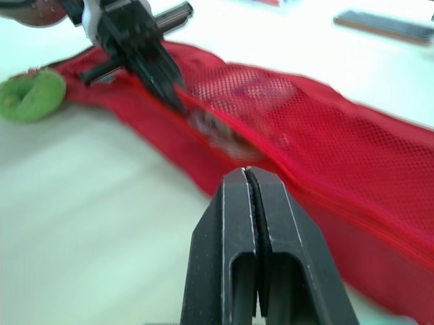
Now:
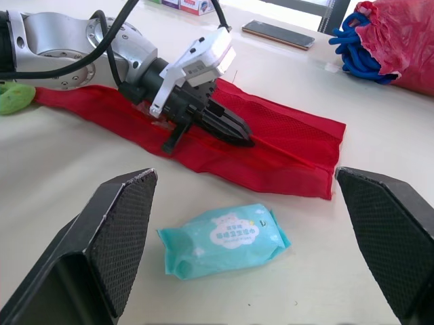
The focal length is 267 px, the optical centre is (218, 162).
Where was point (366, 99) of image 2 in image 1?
out of view
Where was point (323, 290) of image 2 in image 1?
out of view
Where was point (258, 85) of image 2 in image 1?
[363, 93]
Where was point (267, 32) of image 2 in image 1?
[369, 23]
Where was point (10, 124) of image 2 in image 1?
[31, 130]
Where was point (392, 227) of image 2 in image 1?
on the gripper
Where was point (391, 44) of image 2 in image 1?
out of view
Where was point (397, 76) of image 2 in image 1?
out of view
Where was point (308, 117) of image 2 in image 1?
out of view
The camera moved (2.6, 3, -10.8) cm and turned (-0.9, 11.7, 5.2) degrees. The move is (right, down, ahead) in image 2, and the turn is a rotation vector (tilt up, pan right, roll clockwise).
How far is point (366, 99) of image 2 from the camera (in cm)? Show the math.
Same point in image 1: out of view, so can't triangulate
Depth ≈ 41.9 cm
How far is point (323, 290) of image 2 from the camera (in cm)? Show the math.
Same point in image 1: out of view, so can't triangulate
Depth ≈ 19.7 cm
